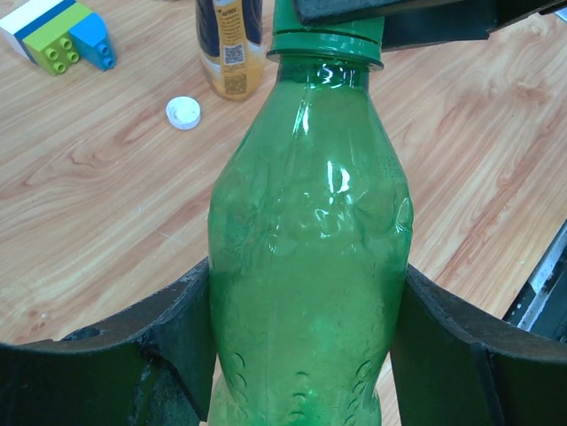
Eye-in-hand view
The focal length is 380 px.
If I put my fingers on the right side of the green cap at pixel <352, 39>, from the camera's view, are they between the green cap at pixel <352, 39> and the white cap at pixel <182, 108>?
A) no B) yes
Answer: A)
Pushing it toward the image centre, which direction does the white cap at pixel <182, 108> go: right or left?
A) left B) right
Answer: B)
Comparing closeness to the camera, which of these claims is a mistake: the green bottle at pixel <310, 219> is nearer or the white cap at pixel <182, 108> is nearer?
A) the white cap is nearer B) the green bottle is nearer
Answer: A)
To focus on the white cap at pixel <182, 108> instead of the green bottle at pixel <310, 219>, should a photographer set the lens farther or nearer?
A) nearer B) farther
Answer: B)
